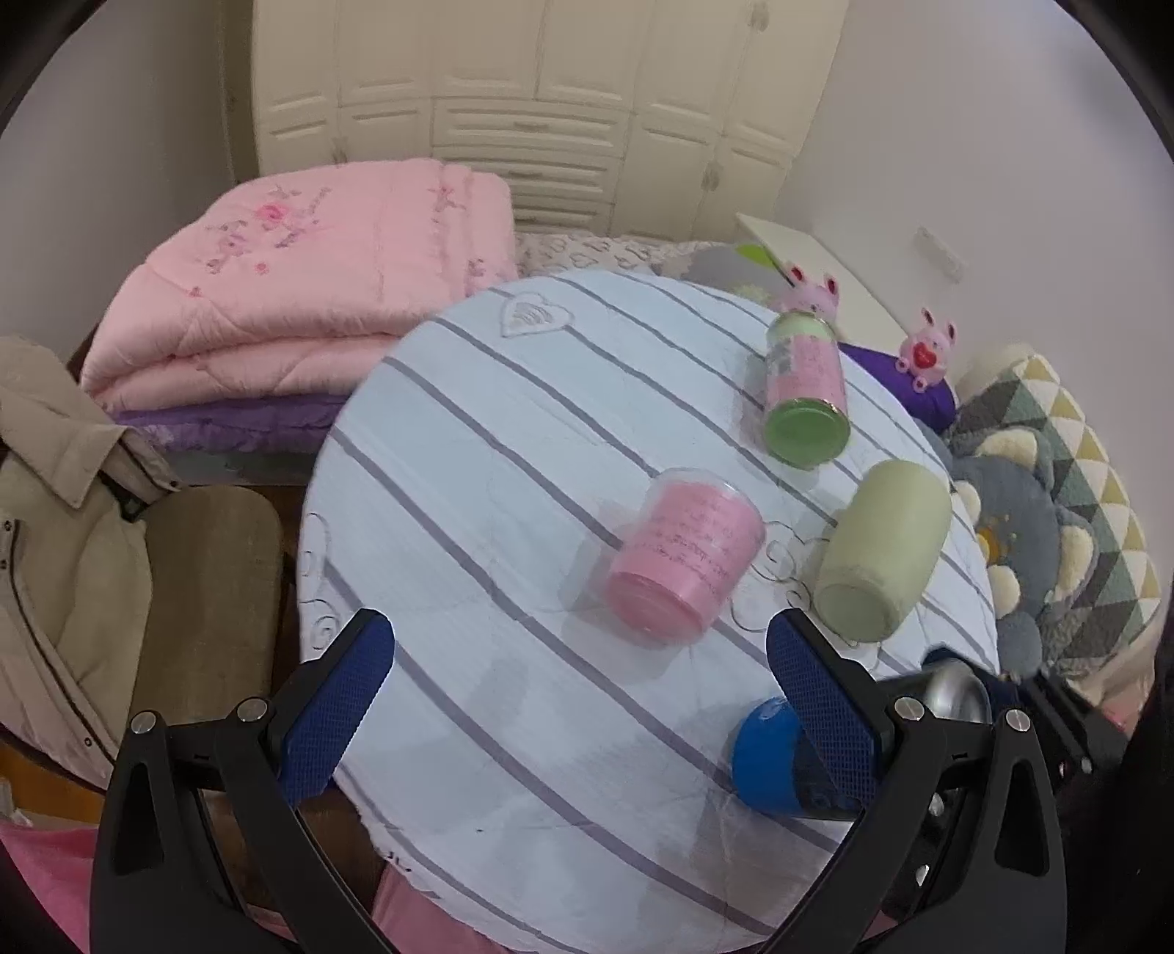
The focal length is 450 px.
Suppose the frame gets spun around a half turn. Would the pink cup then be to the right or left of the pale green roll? right
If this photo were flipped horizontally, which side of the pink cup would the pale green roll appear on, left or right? left
